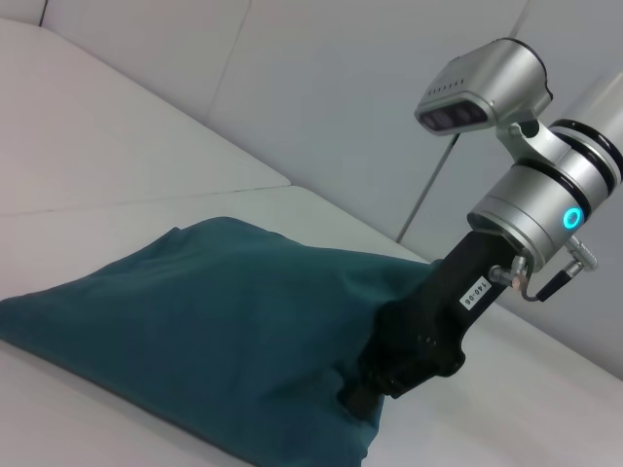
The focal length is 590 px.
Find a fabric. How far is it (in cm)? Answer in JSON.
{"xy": [263, 316], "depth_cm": 41.5}
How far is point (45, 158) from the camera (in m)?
0.598
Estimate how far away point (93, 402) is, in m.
0.332
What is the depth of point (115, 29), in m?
1.054
